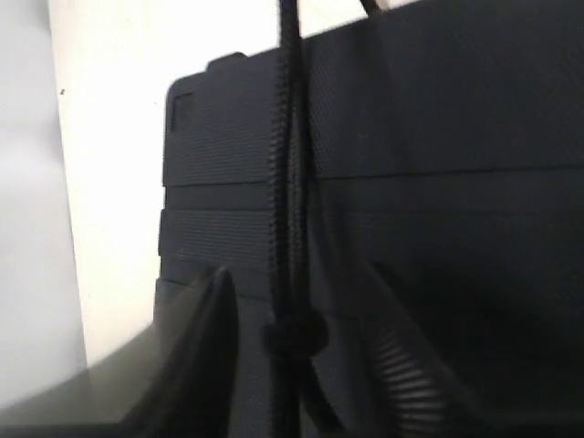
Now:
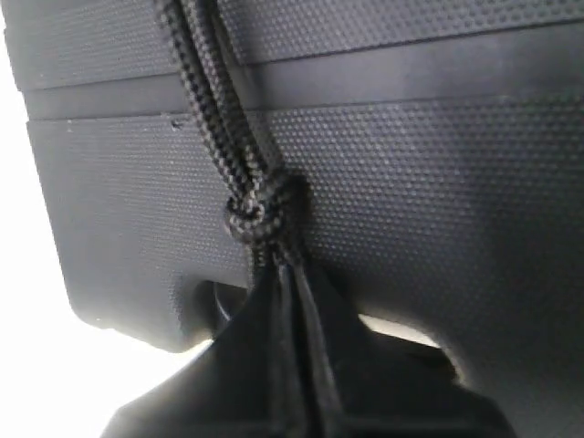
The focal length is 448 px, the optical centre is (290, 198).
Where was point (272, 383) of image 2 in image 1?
on the gripper
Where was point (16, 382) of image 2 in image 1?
out of view
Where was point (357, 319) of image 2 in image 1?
on the gripper
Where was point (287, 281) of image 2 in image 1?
on the gripper
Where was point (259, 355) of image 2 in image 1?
on the gripper
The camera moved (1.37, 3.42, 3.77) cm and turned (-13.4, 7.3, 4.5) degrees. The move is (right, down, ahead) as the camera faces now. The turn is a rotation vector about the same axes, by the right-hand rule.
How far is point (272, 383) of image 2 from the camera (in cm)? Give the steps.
In image 1: it moves with the camera, so can't triangulate
Depth ≈ 6.3 cm
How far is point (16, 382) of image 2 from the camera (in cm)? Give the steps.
In image 1: out of view, so can't triangulate
Depth ≈ 36.0 cm
